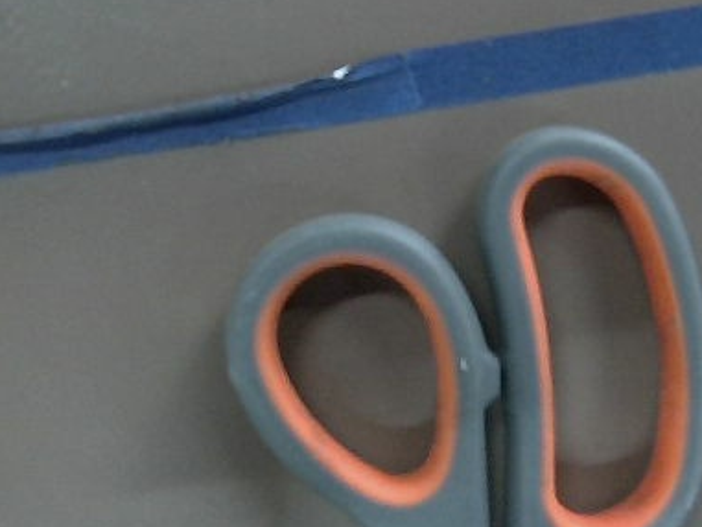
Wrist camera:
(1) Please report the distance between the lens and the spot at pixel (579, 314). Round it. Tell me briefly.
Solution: About 15 centimetres.
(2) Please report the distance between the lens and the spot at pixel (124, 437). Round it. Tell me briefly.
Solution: About 15 centimetres.
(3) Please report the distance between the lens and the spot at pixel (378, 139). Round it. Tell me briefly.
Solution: About 14 centimetres.
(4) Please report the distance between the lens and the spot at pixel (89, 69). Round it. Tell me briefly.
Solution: About 14 centimetres.
